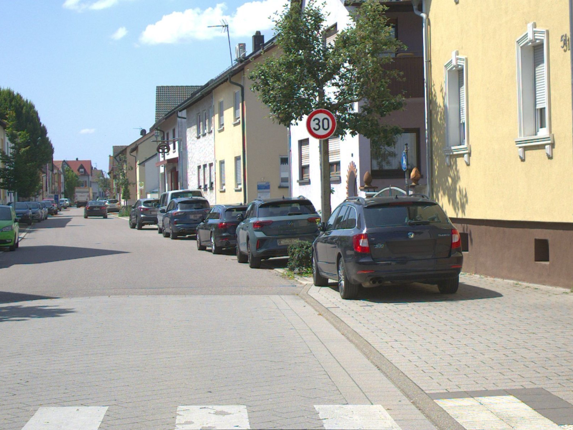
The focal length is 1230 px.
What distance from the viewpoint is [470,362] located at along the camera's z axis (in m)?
11.3

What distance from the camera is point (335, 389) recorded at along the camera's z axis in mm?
10089

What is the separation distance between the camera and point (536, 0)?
63.2 feet

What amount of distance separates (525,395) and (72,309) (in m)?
9.63

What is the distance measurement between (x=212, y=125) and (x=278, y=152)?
1430 centimetres

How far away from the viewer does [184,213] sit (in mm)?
48530

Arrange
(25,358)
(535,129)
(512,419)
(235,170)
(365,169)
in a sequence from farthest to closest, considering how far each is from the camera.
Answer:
(235,170), (365,169), (535,129), (25,358), (512,419)

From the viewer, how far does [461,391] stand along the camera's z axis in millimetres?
9700

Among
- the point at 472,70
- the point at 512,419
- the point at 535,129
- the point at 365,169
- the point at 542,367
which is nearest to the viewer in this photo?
the point at 512,419

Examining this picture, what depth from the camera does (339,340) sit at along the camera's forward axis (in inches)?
538

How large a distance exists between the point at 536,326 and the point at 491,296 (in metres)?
4.02

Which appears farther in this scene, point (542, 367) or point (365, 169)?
point (365, 169)

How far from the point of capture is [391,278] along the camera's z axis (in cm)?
1716

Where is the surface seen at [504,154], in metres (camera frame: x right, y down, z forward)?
(3.70, -1.02, 20.88)

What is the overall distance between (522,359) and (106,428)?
448 cm

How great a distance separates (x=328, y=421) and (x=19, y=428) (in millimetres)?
2131

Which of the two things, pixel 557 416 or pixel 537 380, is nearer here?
pixel 557 416

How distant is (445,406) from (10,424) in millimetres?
3131

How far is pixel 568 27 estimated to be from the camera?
17999 mm

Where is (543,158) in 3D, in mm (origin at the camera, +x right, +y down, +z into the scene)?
(4019, -882, 19195)

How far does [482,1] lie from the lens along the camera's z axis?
21.8 m

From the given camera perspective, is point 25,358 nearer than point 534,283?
Yes

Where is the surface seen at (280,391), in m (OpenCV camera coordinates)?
(-0.05, 1.42, 10.00)
